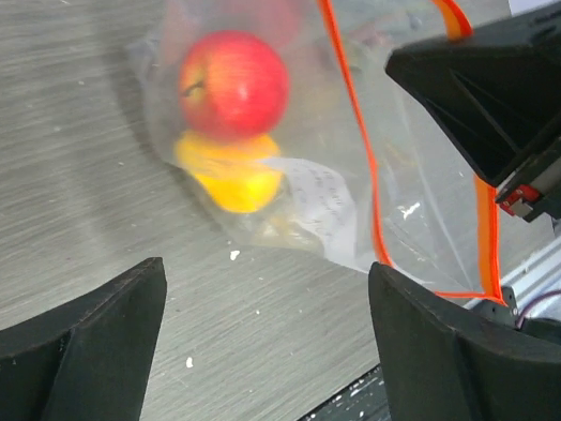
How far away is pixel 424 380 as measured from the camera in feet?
0.309

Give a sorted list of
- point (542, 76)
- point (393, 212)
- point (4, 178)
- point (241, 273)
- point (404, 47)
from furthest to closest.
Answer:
point (393, 212)
point (241, 273)
point (4, 178)
point (404, 47)
point (542, 76)

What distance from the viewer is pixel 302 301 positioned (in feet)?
1.440

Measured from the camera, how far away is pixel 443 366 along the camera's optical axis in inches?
3.29

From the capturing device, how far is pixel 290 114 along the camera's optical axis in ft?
1.415

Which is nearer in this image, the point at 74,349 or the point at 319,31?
the point at 74,349

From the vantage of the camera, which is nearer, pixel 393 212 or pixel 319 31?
pixel 319 31

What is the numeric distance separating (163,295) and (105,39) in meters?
0.284

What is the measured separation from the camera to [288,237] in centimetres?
43.1

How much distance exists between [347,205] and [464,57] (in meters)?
0.294

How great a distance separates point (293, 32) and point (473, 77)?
292 millimetres

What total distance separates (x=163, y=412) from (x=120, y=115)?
10.38 inches

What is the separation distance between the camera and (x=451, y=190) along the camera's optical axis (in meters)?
0.549

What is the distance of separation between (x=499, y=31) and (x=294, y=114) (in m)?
0.278

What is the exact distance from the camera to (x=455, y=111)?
19.6 cm

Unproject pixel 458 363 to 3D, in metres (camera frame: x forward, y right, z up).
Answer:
(0.077, 0.033, -0.028)

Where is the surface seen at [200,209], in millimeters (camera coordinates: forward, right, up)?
(385, -73, 1)

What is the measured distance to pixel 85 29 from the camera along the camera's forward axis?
33.7cm

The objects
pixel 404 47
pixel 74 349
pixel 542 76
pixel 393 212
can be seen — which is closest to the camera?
pixel 74 349

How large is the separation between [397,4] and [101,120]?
13.07 inches

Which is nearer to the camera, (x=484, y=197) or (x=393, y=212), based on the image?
(x=484, y=197)

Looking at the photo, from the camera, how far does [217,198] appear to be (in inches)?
14.51

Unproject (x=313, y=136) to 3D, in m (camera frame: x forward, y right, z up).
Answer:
(0.444, 0.034, 0.077)
